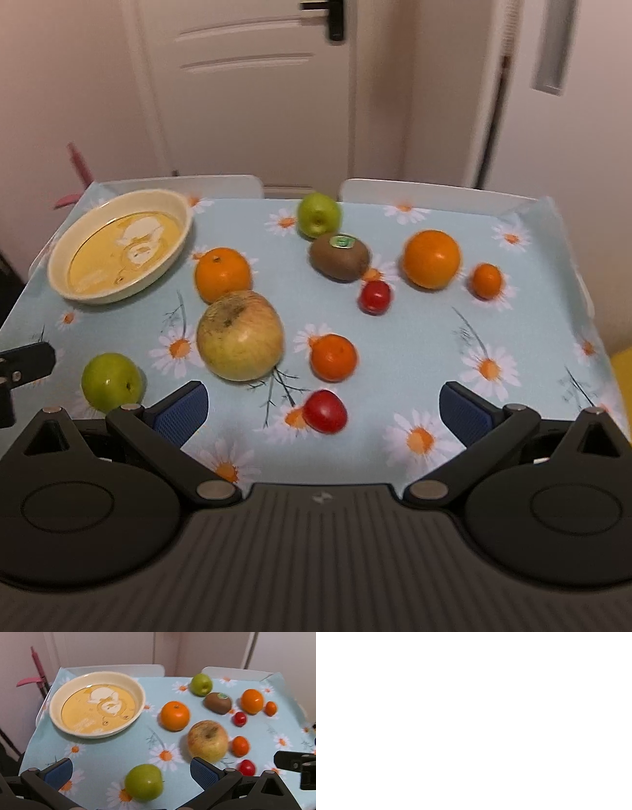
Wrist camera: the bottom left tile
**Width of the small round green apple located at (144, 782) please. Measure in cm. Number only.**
5.4

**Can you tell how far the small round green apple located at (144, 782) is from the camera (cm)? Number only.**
23.0

